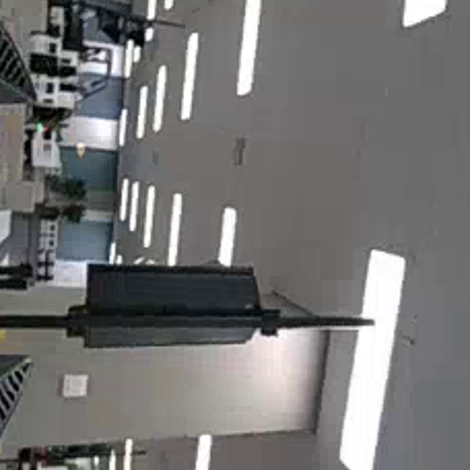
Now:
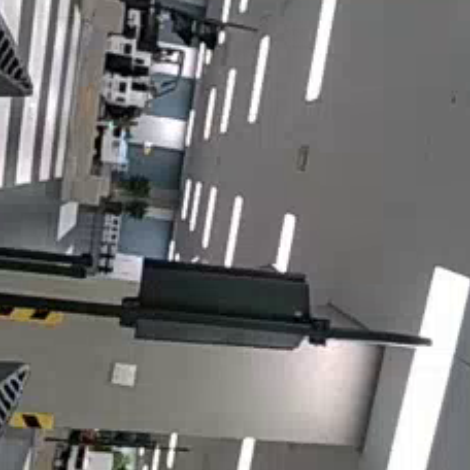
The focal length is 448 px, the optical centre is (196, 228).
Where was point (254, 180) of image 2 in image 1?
[193, 176]
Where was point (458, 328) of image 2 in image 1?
[397, 307]
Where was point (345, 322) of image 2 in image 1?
[291, 310]
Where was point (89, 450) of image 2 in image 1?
[42, 466]
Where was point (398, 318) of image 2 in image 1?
[341, 301]
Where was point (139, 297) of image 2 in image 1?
[86, 305]
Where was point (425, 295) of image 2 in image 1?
[364, 278]
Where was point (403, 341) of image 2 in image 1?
[347, 324]
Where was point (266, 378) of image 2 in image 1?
[221, 373]
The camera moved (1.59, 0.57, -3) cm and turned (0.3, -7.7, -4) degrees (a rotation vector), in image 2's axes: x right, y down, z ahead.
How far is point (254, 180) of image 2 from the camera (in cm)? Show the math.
Match in image 1: (193, 176)
Lens distortion: small
Corrected for the turn = (193, 176) rotated by (-0.3, 7.7, 4) degrees = (257, 180)
Disparity in x = 257 - 254 = 3 px, too small to triangulate
Depth by eye ~ 576.6 cm
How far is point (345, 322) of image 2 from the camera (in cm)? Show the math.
Match in image 1: (291, 310)
Lens distortion: small
Corrected for the turn = (291, 310) rotated by (-0.3, 7.7, 4) degrees = (350, 324)
Disparity in x = 350 - 345 = 5 px, too small to triangulate
Depth by eye ~ 293.6 cm
